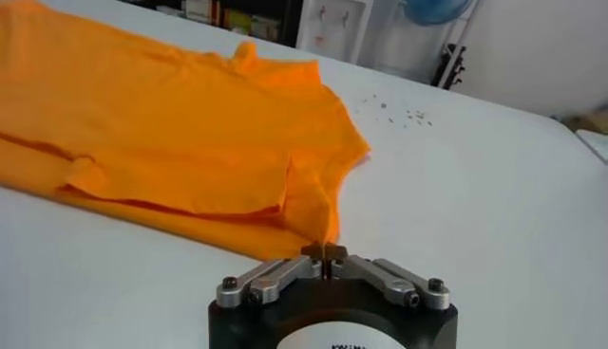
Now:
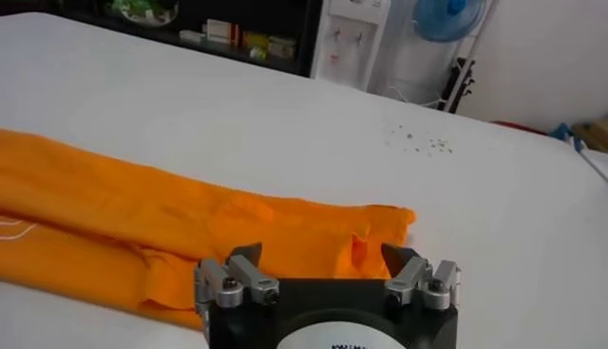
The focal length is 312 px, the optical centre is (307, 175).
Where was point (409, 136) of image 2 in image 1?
[384, 105]
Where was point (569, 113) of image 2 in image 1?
[560, 105]
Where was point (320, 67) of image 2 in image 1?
[305, 47]
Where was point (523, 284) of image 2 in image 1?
[510, 277]
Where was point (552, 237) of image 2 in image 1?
[546, 222]
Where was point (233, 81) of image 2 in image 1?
[183, 39]
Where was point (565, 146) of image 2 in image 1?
[560, 125]
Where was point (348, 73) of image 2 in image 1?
[333, 54]
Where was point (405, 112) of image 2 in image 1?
[382, 82]
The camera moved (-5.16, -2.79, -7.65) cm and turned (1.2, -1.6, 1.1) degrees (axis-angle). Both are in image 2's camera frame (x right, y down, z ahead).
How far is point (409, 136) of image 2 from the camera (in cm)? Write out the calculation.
In image 1: (384, 105)
Lens distortion: small
With the camera's turn undone = (384, 105) rotated by (-1.2, 1.6, -1.1) degrees = (392, 110)
Disparity in y = 110 − 136 = -26 px
Pixels from centre = 110 − 175 = -65 px
Depth = (focal length × move down − pixels from centre × move ahead) / disparity = (312 × (-2.79) − (-65) × (-7.65)) / (-26) = (-870.48 − 497.25) / (-26) = -1367.73 / (-26) = 52.6 cm
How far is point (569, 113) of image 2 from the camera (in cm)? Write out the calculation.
In image 1: (560, 105)
Lens distortion: small
With the camera's turn undone = (560, 105) rotated by (-1.2, 1.6, -1.1) degrees = (572, 105)
Disparity in y = 105 − 113 = -8 px, too small to triangulate
Depth ≈ 184.1 cm
